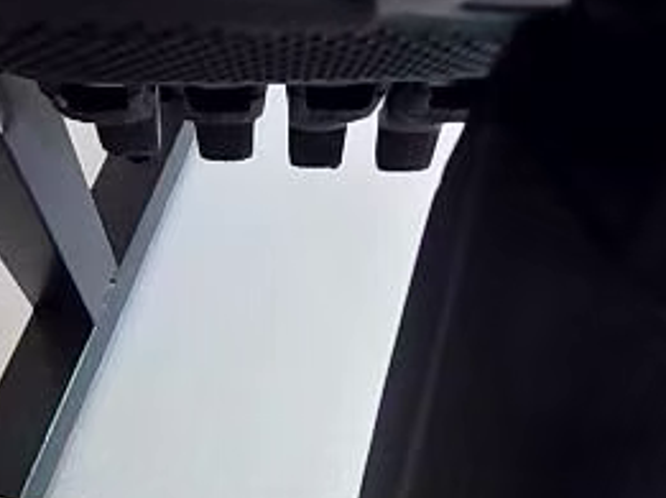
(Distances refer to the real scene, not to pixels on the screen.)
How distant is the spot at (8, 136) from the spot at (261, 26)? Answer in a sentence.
My estimate is 93 millimetres.
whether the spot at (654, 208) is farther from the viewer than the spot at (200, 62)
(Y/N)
N
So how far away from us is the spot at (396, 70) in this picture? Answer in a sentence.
It's 70 millimetres away.
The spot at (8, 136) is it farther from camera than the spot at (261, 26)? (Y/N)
Y
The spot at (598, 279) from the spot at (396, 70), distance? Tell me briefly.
Just about 29 millimetres.
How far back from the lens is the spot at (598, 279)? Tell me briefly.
Somewhere near 50 millimetres.
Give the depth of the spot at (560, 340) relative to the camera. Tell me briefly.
Approximately 51 millimetres.
